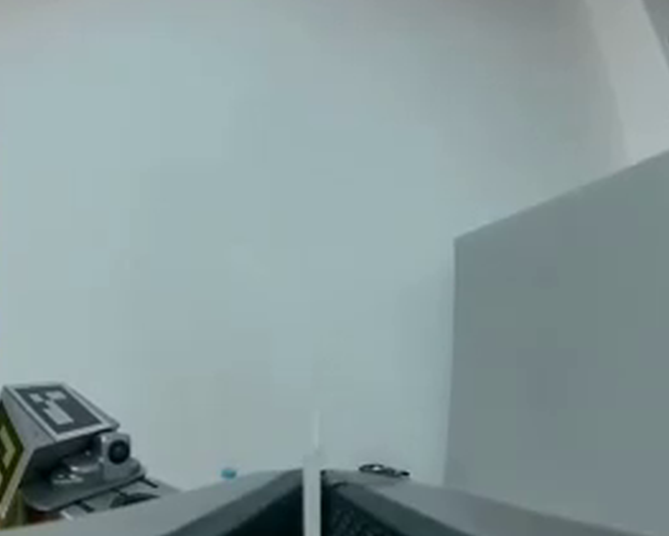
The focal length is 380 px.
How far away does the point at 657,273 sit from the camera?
1.167 feet

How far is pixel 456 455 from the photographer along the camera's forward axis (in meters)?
0.663

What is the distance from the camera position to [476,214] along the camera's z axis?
90.7 cm

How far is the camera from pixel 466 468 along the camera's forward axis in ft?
2.060

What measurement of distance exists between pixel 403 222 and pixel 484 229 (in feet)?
0.785

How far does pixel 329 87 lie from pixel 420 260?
498 mm

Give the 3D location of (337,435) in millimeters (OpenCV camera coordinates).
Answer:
(7, 356, 771)

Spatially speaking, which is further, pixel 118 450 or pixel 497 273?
pixel 497 273

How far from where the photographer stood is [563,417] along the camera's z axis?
17.89 inches

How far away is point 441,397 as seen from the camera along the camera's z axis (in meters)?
0.810

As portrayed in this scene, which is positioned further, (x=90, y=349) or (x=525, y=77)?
(x=525, y=77)

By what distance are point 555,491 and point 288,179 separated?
785 millimetres

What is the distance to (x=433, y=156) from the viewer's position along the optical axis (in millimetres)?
926

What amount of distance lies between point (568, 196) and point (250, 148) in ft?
2.230

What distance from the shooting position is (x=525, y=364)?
54.1 cm

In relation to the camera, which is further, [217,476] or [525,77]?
[525,77]

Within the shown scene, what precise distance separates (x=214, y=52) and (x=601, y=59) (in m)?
1.250

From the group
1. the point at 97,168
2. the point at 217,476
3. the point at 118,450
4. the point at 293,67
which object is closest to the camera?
the point at 118,450

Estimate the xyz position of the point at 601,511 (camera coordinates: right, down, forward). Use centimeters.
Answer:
(32.5, 29.0, 36.3)

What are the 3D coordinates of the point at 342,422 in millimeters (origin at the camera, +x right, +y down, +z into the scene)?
(18, 329, 777)

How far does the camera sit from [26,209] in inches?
31.32

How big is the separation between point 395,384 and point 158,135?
2.665 ft

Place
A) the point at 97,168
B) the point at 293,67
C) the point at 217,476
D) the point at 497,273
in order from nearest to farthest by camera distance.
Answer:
the point at 497,273 → the point at 217,476 → the point at 97,168 → the point at 293,67
